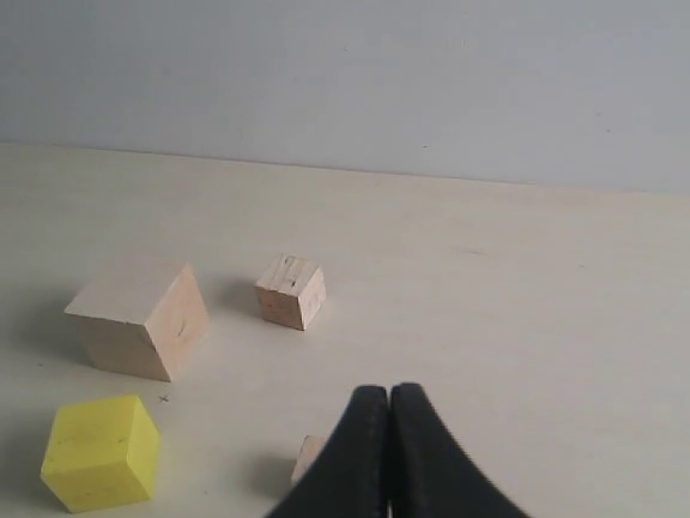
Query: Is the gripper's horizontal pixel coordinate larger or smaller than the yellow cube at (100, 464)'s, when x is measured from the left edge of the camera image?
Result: Larger
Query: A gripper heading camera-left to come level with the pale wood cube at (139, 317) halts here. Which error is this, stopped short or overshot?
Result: Stopped short
